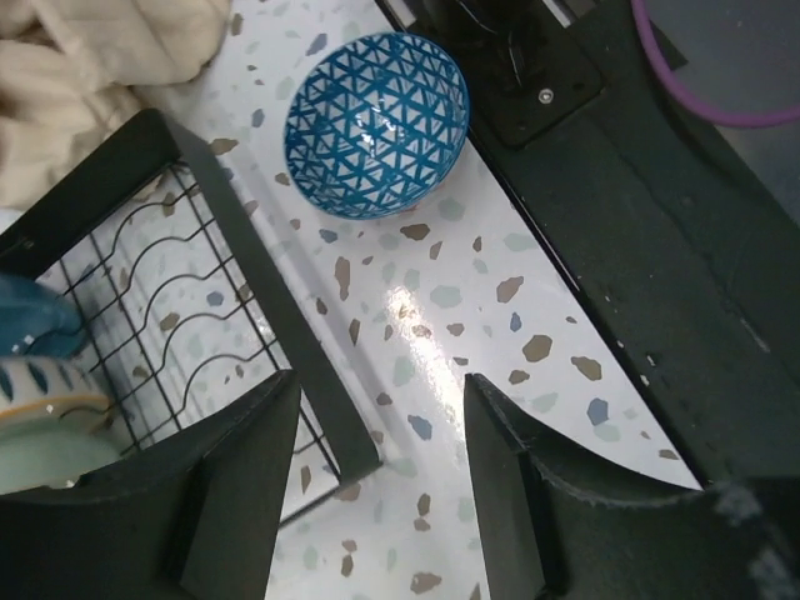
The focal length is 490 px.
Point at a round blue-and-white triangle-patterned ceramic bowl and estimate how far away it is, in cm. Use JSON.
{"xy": [379, 115], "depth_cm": 33.2}
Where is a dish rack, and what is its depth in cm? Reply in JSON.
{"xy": [145, 240], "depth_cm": 40.1}
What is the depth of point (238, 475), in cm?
9.4
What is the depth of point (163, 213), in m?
0.400
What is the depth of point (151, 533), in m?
0.062
